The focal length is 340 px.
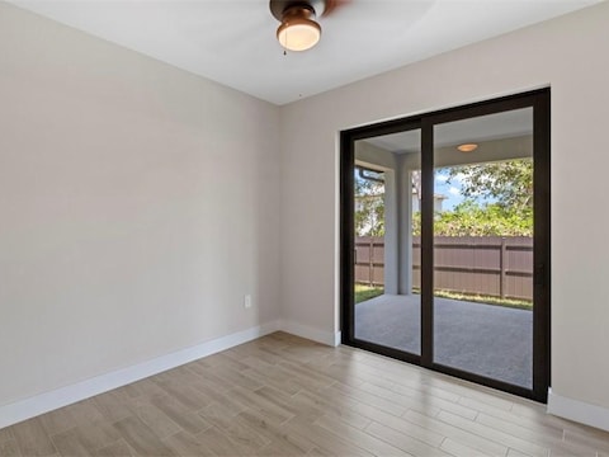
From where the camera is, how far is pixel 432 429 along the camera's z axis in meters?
2.10

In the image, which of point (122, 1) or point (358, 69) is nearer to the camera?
point (122, 1)

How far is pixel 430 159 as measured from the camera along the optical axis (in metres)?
2.95

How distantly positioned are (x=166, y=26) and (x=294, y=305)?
9.38 feet

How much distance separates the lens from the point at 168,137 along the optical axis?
280 centimetres

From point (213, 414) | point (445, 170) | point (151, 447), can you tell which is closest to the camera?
point (151, 447)

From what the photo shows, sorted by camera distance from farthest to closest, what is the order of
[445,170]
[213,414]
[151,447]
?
[445,170] > [213,414] > [151,447]

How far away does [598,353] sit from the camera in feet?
7.27

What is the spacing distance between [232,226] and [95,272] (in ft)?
4.44

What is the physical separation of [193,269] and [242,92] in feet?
6.17

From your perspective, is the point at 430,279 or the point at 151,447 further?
the point at 430,279

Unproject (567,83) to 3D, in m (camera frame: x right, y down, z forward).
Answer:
(1.67, -0.93, 2.30)

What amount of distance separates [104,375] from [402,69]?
135 inches

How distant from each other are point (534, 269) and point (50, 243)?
3.34 m

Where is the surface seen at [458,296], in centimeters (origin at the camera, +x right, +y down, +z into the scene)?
(134, 60, 309)

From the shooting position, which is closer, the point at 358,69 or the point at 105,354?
the point at 105,354

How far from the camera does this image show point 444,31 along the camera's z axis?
96.0 inches

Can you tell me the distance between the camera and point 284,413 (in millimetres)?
2215

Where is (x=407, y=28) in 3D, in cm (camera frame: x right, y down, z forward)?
(70, -138, 239)

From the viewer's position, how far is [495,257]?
113 inches

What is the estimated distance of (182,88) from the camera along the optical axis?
2909 mm

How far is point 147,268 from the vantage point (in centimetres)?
267

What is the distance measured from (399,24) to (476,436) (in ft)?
8.60
